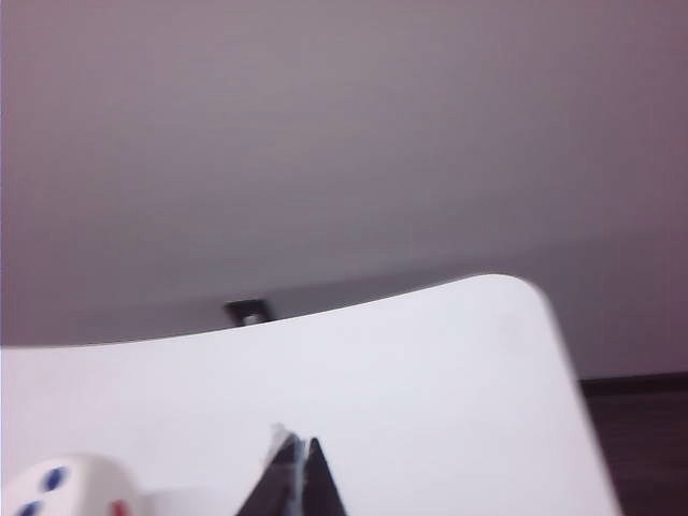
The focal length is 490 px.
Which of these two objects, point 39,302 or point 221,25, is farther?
point 39,302

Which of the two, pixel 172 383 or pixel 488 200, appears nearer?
pixel 172 383

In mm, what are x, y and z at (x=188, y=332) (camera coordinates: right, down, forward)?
(-355, 168, 1077)

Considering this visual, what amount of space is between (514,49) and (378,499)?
555 millimetres

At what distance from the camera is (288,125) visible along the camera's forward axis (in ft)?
2.380

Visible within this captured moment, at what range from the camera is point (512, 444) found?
35.0 centimetres

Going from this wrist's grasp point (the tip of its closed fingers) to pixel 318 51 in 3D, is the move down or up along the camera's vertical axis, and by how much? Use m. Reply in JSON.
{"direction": "up", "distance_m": 0.311}

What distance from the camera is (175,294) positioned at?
0.996 metres

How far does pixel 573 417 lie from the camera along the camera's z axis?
0.353 meters

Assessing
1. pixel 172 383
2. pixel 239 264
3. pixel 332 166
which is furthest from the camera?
pixel 239 264

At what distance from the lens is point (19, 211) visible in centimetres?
88.3

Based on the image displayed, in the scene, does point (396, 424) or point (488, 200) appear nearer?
point (396, 424)

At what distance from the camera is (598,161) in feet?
2.347

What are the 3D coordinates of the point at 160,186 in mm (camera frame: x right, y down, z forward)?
(-317, -117, 820)

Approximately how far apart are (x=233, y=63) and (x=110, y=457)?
50.6cm

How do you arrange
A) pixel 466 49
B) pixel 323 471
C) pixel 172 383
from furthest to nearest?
pixel 466 49
pixel 172 383
pixel 323 471

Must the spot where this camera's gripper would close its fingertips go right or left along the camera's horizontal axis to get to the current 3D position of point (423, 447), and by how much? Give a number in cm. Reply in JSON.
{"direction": "right", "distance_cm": 6.3}

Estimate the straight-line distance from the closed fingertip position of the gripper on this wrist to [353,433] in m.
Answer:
0.313

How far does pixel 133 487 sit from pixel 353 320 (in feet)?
0.757

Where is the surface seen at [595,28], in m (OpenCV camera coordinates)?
(0.302, -0.282, 0.606)

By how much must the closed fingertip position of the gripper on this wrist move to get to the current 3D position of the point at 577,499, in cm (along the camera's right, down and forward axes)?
(15.3, 11.7, 21.6)

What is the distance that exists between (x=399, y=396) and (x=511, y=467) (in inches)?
4.01

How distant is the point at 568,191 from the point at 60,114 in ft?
2.570

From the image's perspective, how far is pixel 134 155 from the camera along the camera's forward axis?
785 mm

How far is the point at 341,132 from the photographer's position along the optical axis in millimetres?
725

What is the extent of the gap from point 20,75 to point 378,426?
2.351 ft

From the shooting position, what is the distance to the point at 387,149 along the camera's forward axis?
2.416 ft
